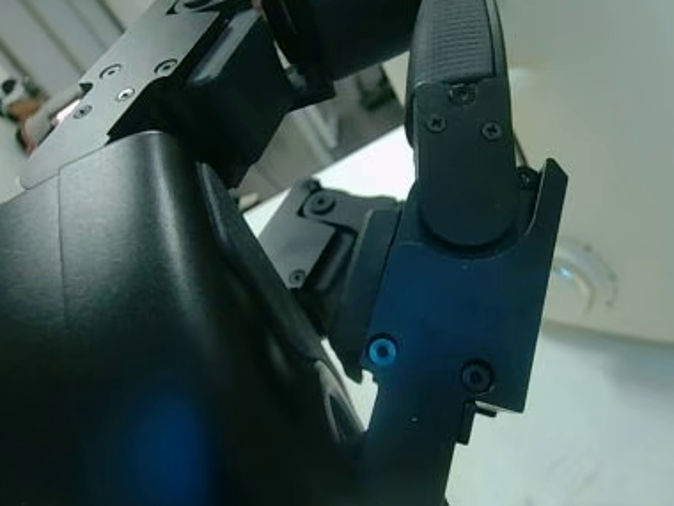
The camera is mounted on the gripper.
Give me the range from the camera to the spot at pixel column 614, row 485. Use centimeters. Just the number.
15.9
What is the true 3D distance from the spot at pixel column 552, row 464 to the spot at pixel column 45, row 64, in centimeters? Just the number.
265.3
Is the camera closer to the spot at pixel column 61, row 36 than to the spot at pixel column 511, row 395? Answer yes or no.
no
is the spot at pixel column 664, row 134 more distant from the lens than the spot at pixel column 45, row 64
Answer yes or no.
no
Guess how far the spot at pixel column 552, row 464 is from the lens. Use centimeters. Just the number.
17.6
